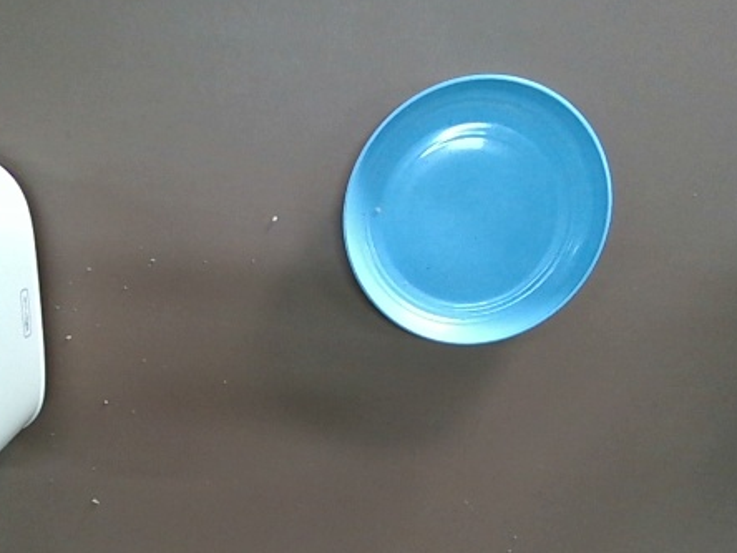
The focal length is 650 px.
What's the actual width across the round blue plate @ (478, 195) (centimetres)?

approx. 19.5 cm

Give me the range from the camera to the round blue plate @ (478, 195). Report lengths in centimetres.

approx. 49.0 cm

